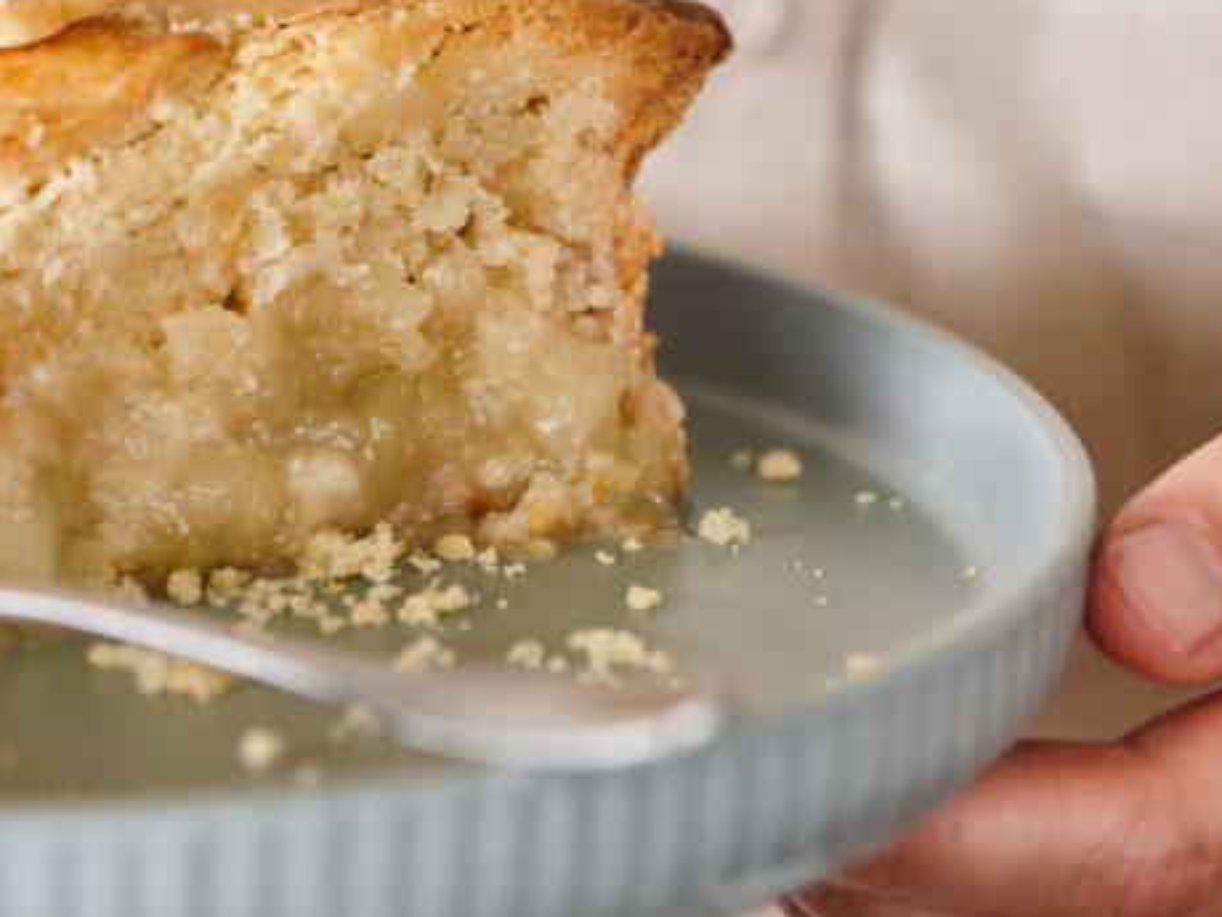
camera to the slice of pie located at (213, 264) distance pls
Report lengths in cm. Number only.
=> 37.6
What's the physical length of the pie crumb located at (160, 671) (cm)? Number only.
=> 1.1
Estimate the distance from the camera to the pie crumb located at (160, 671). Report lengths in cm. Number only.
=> 33.1
